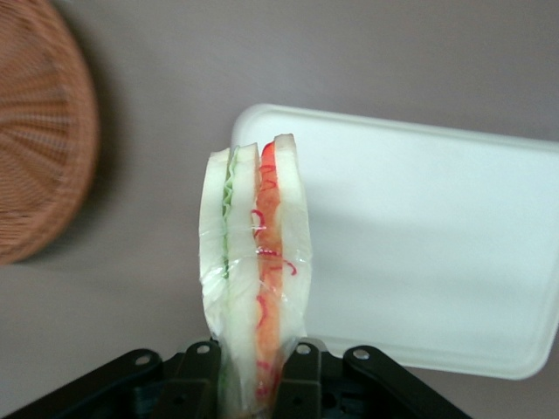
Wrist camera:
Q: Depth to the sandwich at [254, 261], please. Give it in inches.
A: Around 5.2 inches.
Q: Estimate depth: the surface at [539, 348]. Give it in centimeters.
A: 38.8 centimeters, roughly.
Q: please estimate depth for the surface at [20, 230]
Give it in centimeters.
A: It's 34.6 centimeters away.
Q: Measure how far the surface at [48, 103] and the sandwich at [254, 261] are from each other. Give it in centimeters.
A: Close to 32.4 centimeters.
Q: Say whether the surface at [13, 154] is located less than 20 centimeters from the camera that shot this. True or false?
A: False
